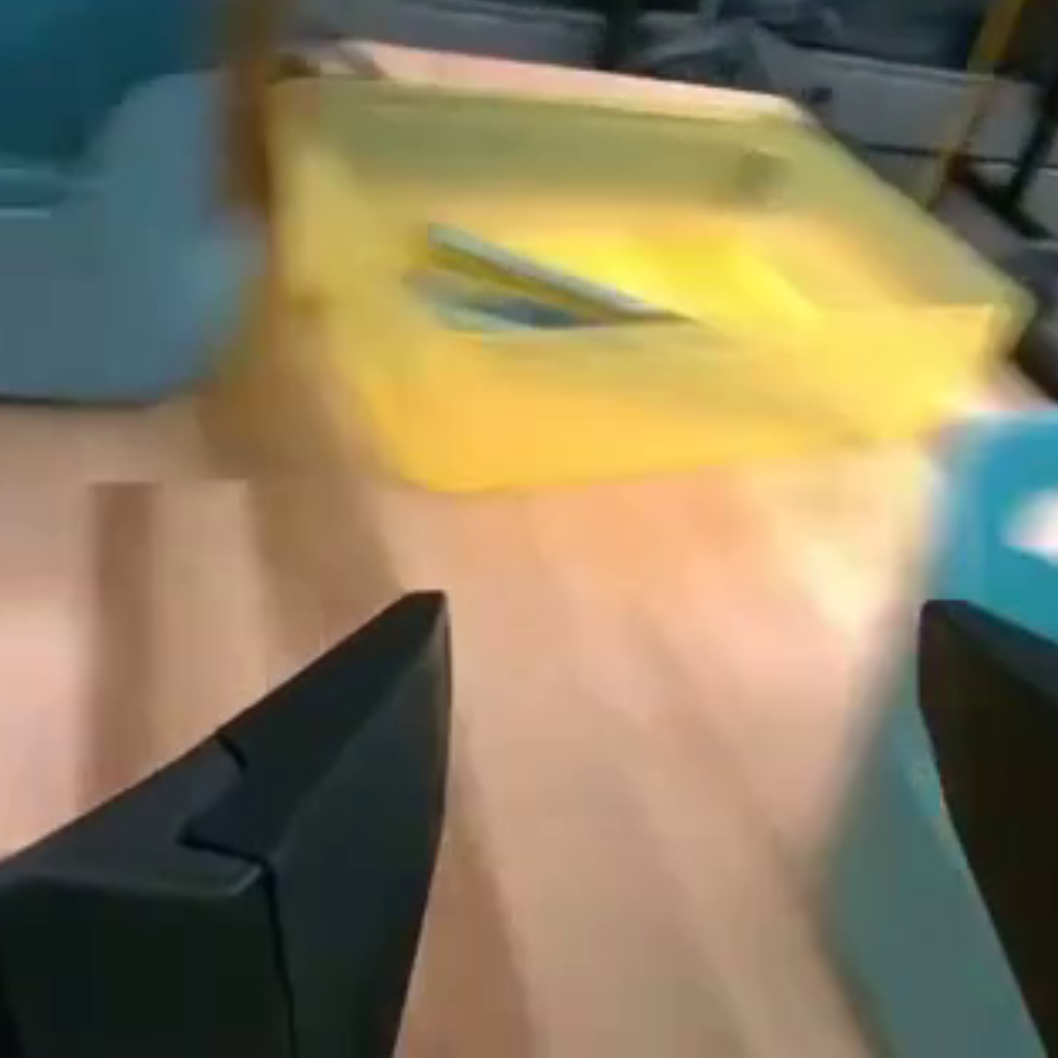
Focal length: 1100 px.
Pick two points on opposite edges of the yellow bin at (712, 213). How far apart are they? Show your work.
Physical size ≈ 28.7 cm
Edge pixels: (289, 275), (1010, 337)
Apparent size = √((1010 - 289)² + (337 - 275)²) = 724 px
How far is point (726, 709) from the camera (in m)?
0.316
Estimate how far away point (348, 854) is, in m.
0.072
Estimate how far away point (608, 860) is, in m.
0.267
